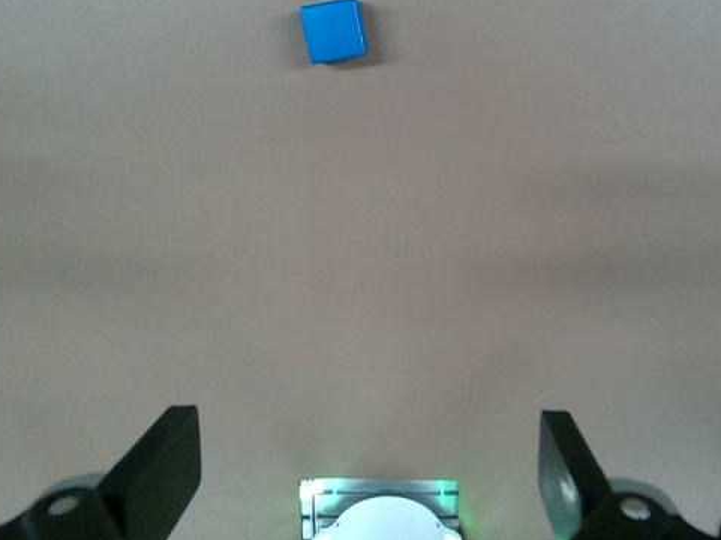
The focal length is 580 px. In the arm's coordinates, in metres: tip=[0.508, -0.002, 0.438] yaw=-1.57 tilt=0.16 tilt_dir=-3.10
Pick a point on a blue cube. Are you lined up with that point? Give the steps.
Blue cube: at (332, 30)
Spot straight below the gripper: (396, 151)
Gap right in the picture ≈ -0.053 m
Gap up in the picture ≈ 0.117 m
Picture right, in the arm's axes = (cos(yaw), sin(yaw)) = (cos(-1.57), sin(-1.57)) = (0.001, -1.000)
Picture up, in the arm's axes = (-sin(yaw), cos(yaw)) = (1.000, 0.001)
Move = gap right × picture right + gap up × picture up = -0.053 × (0.001, -1.000) + 0.117 × (1.000, 0.001) = (0.117, 0.053) m
New position = tip + move = (0.508, -0.002) + (0.117, 0.053) = (0.625, 0.051) m
Distance to move = √(0.117² + 0.053²) = 0.128 m
Lined up (within 0.02 m)? 0.128 ≥ 0.02, so no
